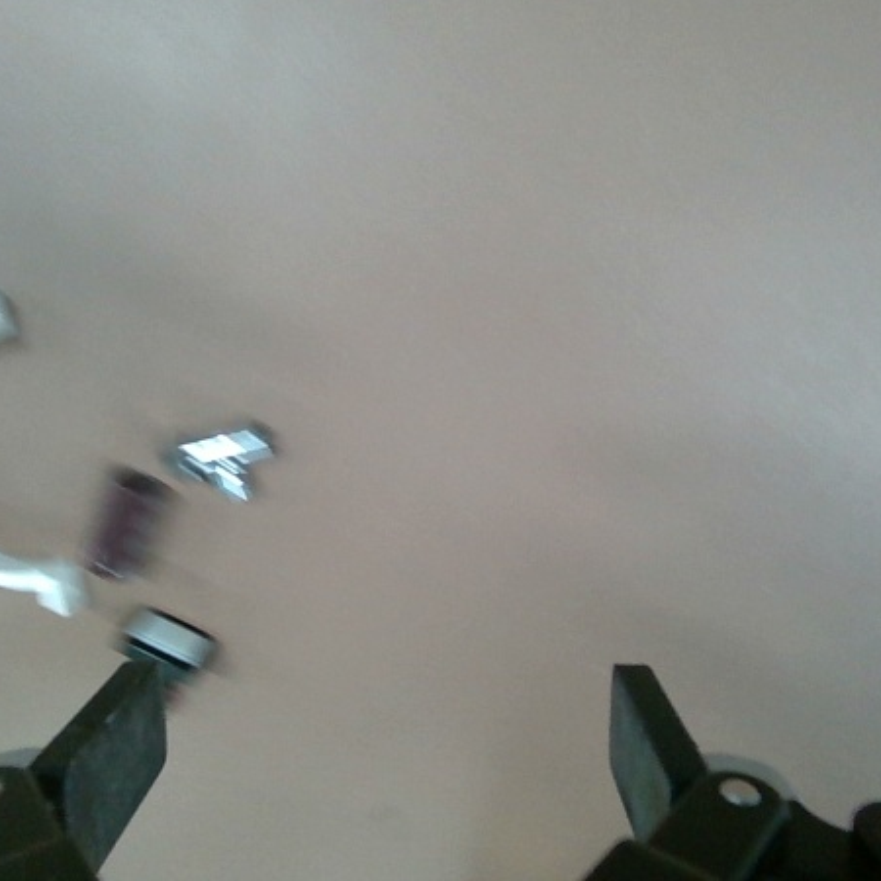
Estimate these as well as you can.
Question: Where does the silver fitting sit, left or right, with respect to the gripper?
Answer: Left, as far as I can tell.

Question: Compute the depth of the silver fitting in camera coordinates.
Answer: About 43 centimetres from the camera.

